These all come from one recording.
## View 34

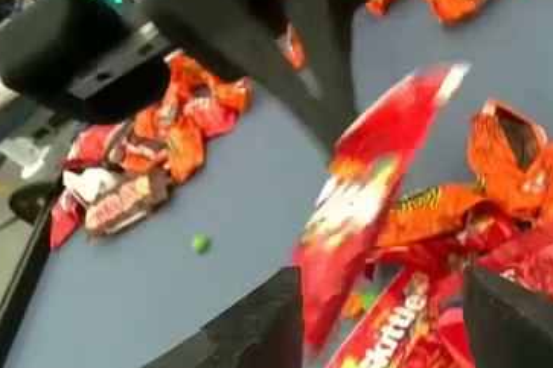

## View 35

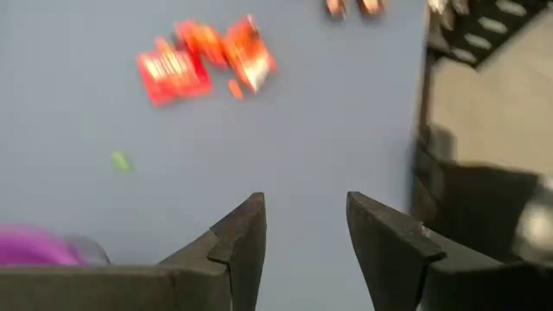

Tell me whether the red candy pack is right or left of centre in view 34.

Right.

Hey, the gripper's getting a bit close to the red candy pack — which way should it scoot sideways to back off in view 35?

Right.

